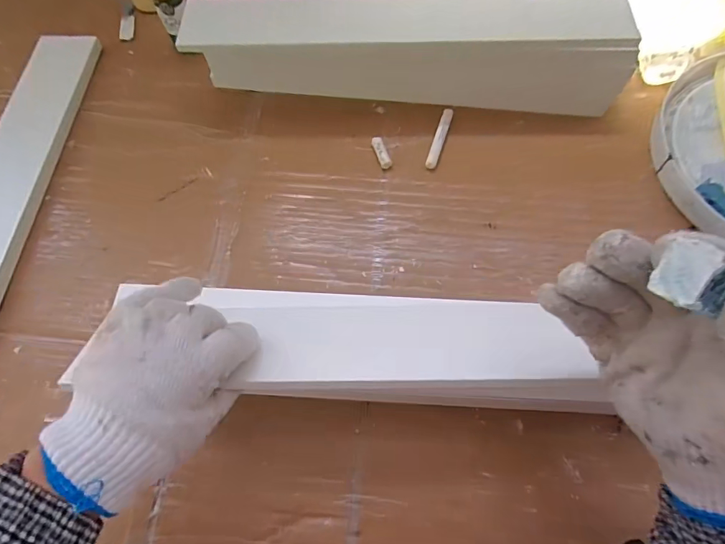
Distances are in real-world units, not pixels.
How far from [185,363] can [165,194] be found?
318 mm

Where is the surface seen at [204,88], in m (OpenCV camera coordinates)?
(-0.222, -0.259, 0.593)

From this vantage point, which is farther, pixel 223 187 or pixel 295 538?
pixel 223 187

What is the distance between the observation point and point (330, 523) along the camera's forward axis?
372mm

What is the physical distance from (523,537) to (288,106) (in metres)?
0.544

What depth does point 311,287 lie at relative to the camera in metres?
0.461

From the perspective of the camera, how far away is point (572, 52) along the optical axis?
0.522 meters

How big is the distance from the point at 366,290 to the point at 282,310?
0.447ft

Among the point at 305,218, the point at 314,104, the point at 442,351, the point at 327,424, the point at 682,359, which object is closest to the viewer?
the point at 682,359

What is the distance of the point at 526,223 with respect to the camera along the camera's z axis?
0.489 metres

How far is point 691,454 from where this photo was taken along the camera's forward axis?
0.695ft

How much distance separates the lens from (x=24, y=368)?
0.433 m

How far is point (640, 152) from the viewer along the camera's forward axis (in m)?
0.525

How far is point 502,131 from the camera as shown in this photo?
535mm

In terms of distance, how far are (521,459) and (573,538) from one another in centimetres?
7.0

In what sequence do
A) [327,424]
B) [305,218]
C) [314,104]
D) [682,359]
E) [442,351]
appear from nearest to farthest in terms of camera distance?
[682,359] → [442,351] → [327,424] → [305,218] → [314,104]

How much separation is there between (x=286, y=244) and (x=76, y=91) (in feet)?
1.233

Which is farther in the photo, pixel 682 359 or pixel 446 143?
pixel 446 143

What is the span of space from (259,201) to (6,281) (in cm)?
28.5

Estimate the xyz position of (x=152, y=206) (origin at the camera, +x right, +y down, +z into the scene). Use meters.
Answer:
(-0.251, -0.078, 0.504)

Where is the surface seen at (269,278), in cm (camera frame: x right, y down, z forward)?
(-10.3, 0.7, 46.3)

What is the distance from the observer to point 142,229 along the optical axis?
49.4 cm
